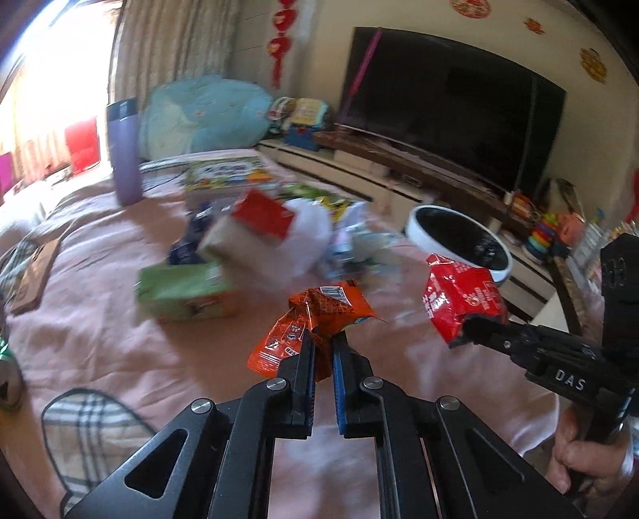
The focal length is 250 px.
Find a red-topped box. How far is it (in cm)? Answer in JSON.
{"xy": [256, 228], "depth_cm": 21.4}
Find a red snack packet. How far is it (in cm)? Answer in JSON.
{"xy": [459, 300], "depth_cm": 16.6}
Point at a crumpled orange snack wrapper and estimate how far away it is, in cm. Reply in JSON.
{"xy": [320, 311], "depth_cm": 11.9}
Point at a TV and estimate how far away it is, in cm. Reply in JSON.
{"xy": [447, 104], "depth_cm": 95.1}
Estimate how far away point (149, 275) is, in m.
0.161
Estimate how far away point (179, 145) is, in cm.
129.5
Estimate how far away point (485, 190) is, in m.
1.043
